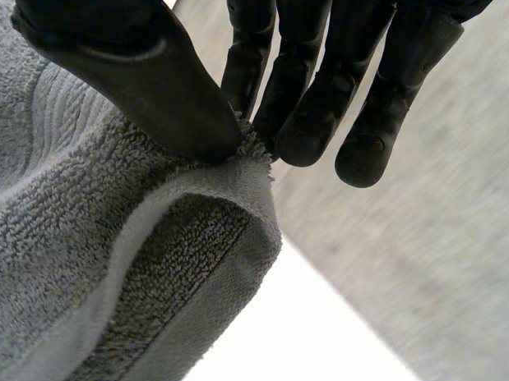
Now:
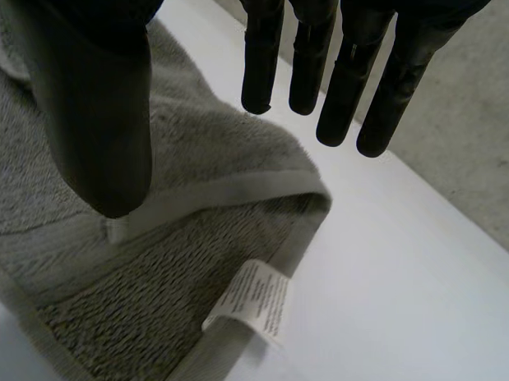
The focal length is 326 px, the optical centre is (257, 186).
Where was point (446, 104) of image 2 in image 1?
[373, 255]
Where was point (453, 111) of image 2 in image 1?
[378, 261]
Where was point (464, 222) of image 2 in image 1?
[387, 362]
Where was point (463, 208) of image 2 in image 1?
[391, 346]
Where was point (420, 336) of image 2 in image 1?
out of view
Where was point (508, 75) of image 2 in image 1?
[416, 239]
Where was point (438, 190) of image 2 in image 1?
[370, 327]
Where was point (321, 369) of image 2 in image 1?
out of view
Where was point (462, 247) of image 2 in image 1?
out of view
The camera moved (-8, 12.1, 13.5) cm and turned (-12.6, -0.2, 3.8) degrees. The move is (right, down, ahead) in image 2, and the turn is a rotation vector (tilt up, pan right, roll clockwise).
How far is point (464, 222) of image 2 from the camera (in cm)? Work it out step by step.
In image 1: (387, 362)
Lens distortion: small
Corrected for the turn = (387, 362) rotated by (12.6, 0.2, -3.8) degrees = (386, 270)
Shift in x = 386 - 464 = -78 px
Pixels from centre = 386 - 257 = 129 px
Depth = (focal length · move right - pixels from centre · move ahead) / shift = (326 · (-8) - 129 · 13.5) / (-78) = (-2608 - 1741.5) / (-78) = -4349.5 / (-78) = 55.8 cm
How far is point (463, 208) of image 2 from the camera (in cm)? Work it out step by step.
In image 1: (391, 346)
Lens distortion: small
Corrected for the turn = (391, 346) rotated by (12.6, 0.2, -3.8) degrees = (390, 256)
Shift in x = 390 - 463 = -73 px
Pixels from centre = 390 - 257 = 133 px
Depth = (focal length · move right - pixels from centre · move ahead) / shift = (326 · (-8) - 133 · 13.5) / (-73) = (-2608 - 1795.5) / (-73) = -4403.5 / (-73) = 60.3 cm
